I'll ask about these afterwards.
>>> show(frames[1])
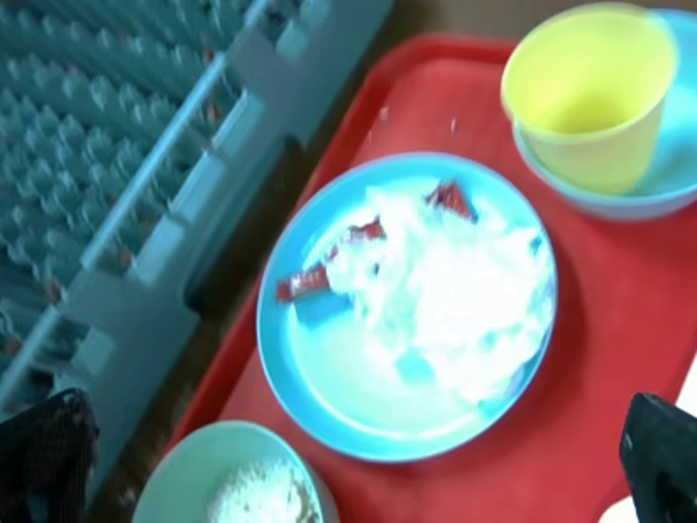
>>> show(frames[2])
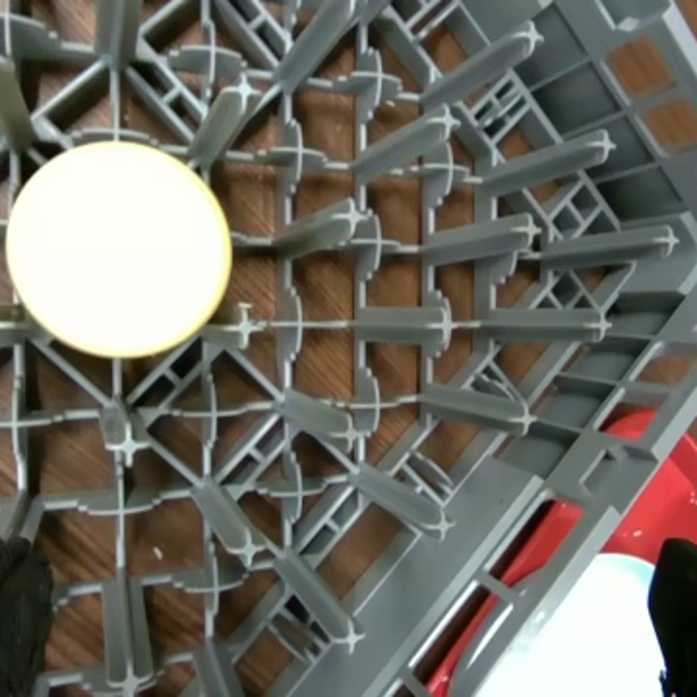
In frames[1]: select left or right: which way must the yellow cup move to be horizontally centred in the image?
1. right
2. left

2.

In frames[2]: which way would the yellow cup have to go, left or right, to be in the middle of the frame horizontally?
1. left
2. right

2.

